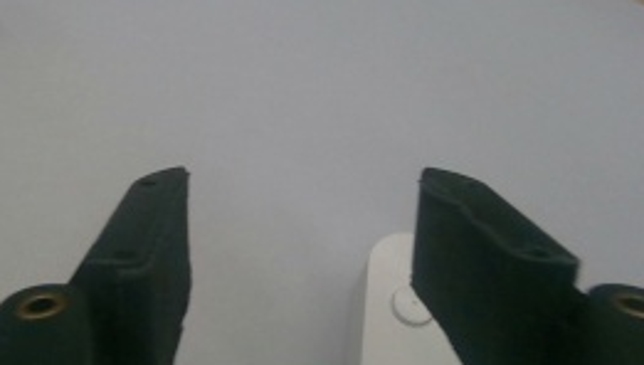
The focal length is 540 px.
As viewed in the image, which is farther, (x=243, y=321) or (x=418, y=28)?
(x=418, y=28)

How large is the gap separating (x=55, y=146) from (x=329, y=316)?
0.515ft

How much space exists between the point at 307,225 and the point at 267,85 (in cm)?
9.7

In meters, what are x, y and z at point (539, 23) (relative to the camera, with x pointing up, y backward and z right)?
(0.105, -0.374, 0.140)

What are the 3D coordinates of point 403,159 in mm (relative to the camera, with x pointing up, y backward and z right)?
(12, -280, 40)

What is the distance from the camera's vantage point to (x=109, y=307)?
6.6 cm

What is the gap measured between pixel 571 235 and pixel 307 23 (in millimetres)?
193

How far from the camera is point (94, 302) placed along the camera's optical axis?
0.217 feet

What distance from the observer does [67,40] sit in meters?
0.30

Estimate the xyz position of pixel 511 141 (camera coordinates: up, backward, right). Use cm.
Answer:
(2.2, -29.9, 9.8)

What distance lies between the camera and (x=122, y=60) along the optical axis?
11.76 inches

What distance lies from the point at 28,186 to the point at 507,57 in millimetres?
284

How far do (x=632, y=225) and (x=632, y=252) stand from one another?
0.02 metres

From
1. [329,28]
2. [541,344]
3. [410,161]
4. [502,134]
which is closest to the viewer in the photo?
[541,344]

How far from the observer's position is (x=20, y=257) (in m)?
0.21

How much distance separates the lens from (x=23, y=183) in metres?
0.24

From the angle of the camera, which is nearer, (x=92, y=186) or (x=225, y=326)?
(x=225, y=326)

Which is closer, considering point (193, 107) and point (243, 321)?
point (243, 321)

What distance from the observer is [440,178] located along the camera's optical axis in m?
0.10

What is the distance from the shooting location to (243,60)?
0.31 metres

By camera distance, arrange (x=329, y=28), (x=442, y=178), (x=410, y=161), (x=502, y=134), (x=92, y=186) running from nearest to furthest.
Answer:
1. (x=442, y=178)
2. (x=92, y=186)
3. (x=410, y=161)
4. (x=502, y=134)
5. (x=329, y=28)

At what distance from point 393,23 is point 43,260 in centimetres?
25.5

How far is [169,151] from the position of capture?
0.26 metres
